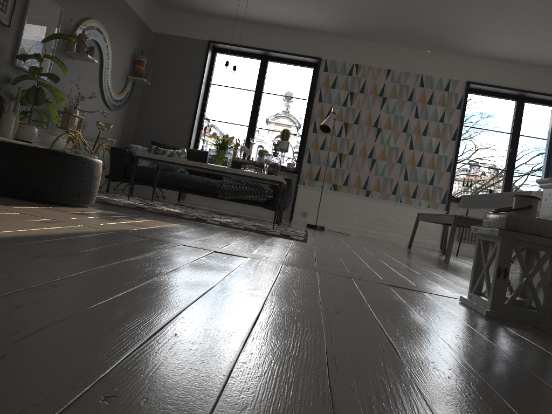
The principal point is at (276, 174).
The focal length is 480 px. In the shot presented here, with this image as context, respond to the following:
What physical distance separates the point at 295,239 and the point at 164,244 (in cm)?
181

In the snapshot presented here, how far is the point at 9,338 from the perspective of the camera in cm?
71

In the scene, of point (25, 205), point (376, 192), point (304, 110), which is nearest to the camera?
point (25, 205)

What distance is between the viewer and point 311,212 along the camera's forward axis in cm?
737

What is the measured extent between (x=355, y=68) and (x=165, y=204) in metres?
3.89

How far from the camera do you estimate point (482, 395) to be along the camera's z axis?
2.80 feet

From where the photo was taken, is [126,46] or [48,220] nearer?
[48,220]

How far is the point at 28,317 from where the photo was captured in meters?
0.82

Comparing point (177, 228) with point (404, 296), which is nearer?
point (404, 296)

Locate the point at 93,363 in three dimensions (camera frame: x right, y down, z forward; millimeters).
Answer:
(-258, 267, 675)

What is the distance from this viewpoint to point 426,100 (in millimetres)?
7375

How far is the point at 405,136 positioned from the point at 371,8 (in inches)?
81.3

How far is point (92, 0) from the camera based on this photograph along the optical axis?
573cm

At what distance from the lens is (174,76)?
7.68 meters

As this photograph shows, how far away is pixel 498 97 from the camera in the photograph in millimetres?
7490

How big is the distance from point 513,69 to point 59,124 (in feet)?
21.3

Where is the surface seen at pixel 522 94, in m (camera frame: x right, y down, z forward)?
(3.79, -1.24, 7.34)

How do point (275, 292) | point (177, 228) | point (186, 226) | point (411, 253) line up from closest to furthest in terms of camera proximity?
point (275, 292) < point (177, 228) < point (186, 226) < point (411, 253)

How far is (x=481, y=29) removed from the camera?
6316mm

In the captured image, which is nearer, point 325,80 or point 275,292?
point 275,292

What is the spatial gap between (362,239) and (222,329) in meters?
5.35

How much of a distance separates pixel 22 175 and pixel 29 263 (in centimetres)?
190

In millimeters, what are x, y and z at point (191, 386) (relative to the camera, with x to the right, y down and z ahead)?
(-118, 294, 661)
